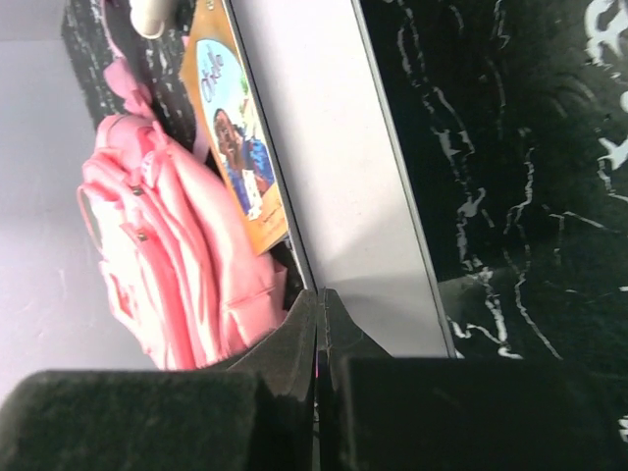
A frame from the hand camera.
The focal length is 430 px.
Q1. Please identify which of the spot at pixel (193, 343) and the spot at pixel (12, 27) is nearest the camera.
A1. spot at pixel (193, 343)

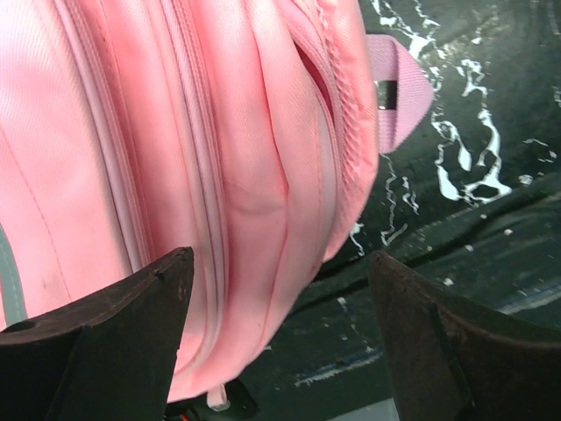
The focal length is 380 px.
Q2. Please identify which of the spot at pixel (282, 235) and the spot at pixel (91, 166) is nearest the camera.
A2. spot at pixel (91, 166)

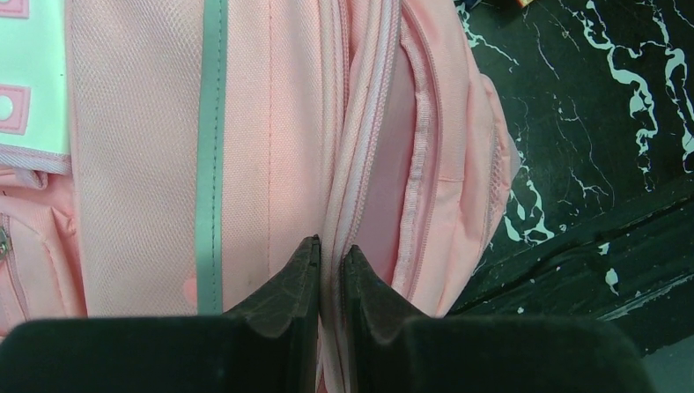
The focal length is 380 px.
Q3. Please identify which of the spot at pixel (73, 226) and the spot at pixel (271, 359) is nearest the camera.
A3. spot at pixel (271, 359)

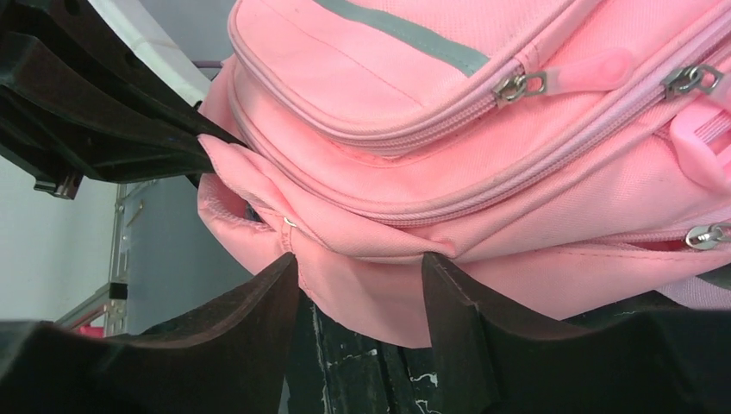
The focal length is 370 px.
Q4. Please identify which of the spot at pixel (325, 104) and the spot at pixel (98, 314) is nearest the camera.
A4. spot at pixel (325, 104)

